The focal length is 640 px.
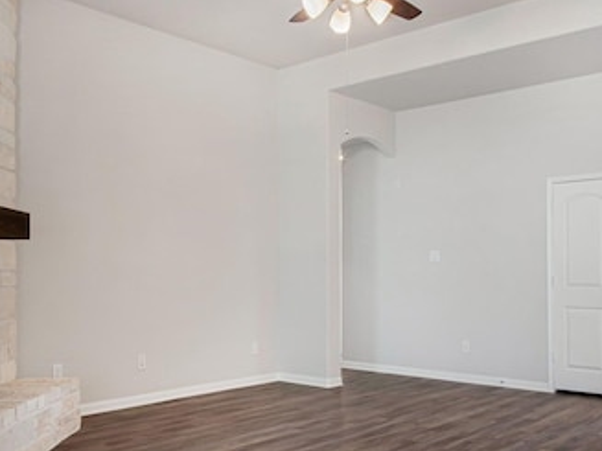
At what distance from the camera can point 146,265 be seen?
575cm

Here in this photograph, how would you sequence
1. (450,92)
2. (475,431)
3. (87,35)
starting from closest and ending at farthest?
1. (475,431)
2. (87,35)
3. (450,92)

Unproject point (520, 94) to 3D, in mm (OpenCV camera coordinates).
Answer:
(2223, -1317, 6450)

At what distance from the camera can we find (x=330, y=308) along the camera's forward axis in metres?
6.48

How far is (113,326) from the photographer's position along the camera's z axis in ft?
17.9

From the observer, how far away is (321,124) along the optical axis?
6682 millimetres

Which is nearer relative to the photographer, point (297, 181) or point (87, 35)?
point (87, 35)

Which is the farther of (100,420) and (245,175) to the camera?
(245,175)

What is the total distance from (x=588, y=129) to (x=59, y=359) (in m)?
5.07

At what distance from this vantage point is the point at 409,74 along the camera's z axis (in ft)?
19.7

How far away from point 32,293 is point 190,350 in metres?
1.57

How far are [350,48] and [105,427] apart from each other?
4064mm

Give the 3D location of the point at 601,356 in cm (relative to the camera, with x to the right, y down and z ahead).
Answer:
(281, 122, 573)

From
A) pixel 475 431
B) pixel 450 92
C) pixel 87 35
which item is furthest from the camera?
pixel 450 92

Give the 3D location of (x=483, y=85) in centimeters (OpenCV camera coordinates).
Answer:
(181, -138, 634)

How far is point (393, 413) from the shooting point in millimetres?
5203

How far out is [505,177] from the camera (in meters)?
6.53

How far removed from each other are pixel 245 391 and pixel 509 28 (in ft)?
13.3

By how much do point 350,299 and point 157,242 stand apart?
2871mm

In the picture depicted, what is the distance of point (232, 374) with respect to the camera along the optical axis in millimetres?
6377

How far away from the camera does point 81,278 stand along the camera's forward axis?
5.30 metres

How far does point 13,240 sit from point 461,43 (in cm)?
383

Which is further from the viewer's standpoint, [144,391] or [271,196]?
[271,196]
